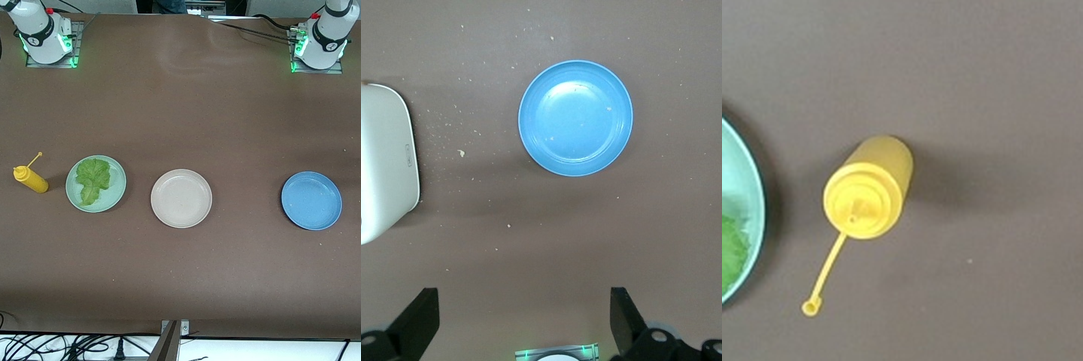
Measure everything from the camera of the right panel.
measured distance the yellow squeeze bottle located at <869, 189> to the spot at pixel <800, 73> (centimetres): 18
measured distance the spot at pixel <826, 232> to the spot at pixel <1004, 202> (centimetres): 15
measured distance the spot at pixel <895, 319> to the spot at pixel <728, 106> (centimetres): 22
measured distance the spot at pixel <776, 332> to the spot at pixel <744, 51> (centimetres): 23
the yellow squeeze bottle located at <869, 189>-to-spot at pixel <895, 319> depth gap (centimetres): 17
